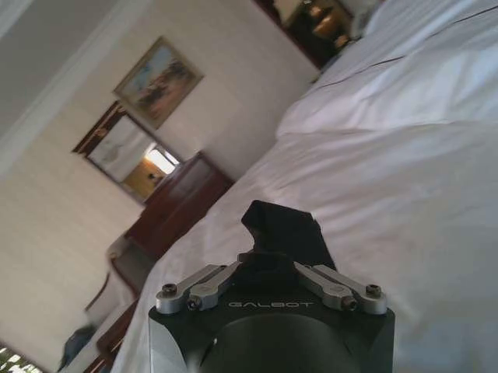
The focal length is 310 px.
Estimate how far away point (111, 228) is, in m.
3.530
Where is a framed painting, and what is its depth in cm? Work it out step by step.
Pixel: (158, 83)
Edges: (132, 112), (181, 56)
Apparent size = √((181 - 132)² + (112 - 56)²) = 74 px
True size ≈ 81.5 cm
Distance from the camera = focal length · true size / apparent size = 310 · 81.5 / 74 = 341.4 cm
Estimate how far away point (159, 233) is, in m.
3.128
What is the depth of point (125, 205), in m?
3.508
